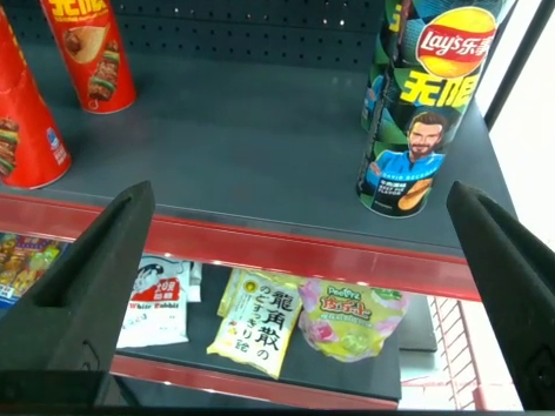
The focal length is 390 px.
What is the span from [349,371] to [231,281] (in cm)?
26.8

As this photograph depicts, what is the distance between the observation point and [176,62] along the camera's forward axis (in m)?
0.55

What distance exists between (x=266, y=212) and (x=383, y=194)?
10.3 cm

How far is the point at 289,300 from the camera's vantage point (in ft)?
2.38

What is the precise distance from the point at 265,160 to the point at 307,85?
16.5 centimetres

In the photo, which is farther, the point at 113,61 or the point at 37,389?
the point at 113,61

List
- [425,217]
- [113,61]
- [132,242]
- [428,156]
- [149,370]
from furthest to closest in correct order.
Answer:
[149,370] > [113,61] > [425,217] > [428,156] > [132,242]

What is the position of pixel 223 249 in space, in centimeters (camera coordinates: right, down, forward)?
(-4.8, 3.7, 35.0)

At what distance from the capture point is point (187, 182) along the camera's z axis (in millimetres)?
378

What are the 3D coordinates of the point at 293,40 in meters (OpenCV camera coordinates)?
(0.021, -0.225, 0.522)

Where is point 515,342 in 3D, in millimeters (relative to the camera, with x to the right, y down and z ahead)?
(55, 31, 92)

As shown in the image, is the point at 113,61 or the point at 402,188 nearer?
the point at 402,188

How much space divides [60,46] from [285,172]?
27.0 centimetres

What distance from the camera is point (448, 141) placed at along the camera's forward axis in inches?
11.67

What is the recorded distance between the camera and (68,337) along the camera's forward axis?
7.2 cm

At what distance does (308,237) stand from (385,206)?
72 mm

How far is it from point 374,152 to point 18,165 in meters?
0.32

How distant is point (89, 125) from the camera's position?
444 mm

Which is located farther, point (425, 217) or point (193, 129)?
point (193, 129)

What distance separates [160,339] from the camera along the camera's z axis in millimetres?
685

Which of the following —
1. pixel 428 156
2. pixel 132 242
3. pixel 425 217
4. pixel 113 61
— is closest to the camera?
pixel 132 242

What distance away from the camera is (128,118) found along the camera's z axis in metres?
0.45

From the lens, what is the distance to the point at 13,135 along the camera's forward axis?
333 mm
